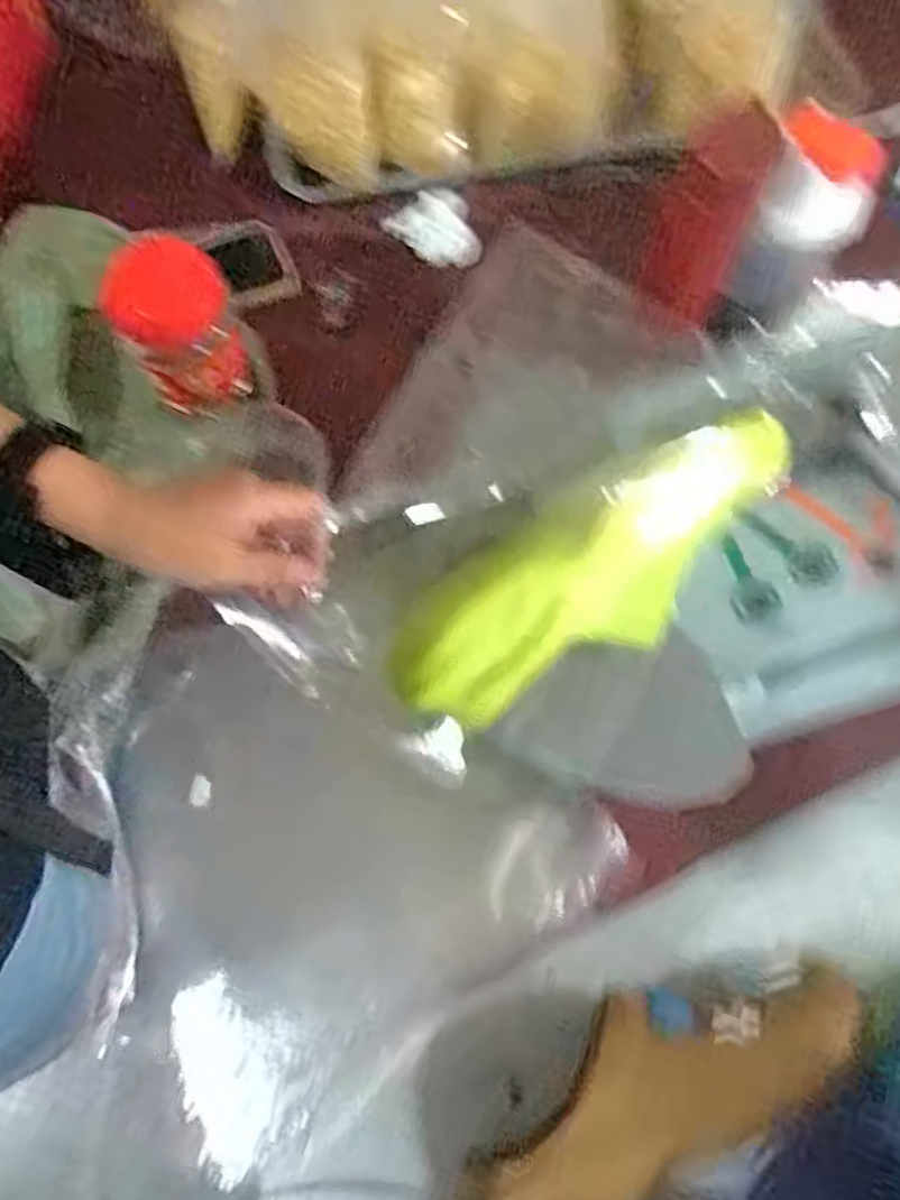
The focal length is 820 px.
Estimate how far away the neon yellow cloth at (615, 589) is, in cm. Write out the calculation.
Edges: (405, 703), (789, 435)
True size ≈ 28.9 cm
Size in the image = sqrt((789 - 405)^2 + (703 - 435)^2) = 468 px
Depth = focal length * true size / size in the image = 820 * 28.9 / 468 = 50.6 cm
